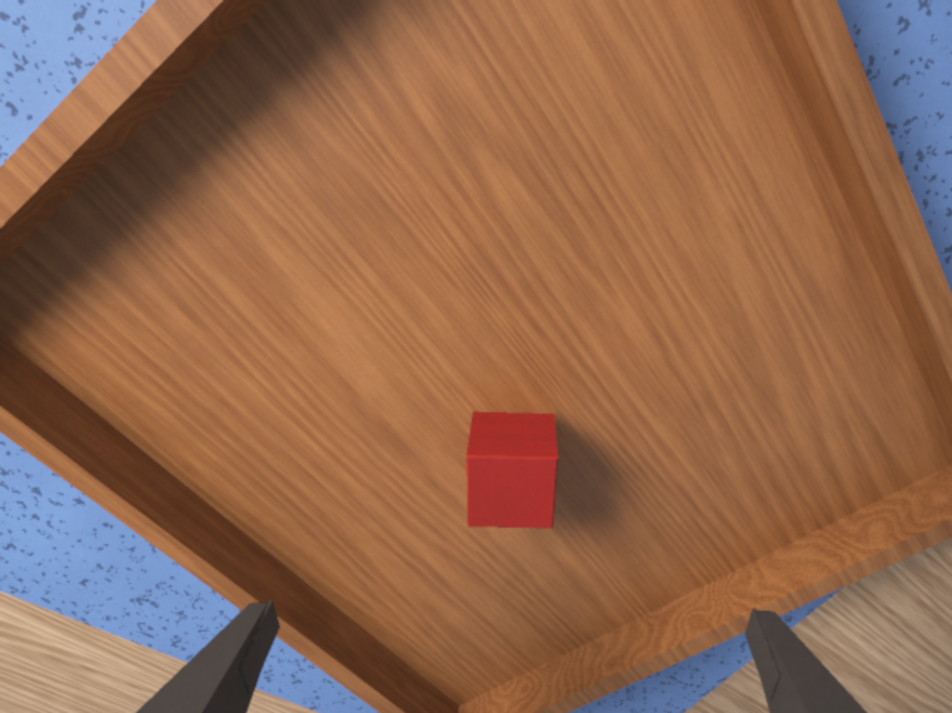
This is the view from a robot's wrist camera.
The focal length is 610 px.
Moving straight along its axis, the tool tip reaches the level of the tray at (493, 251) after 71 mm.
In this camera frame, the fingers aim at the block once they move up.
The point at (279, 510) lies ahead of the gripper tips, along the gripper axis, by 65 mm.
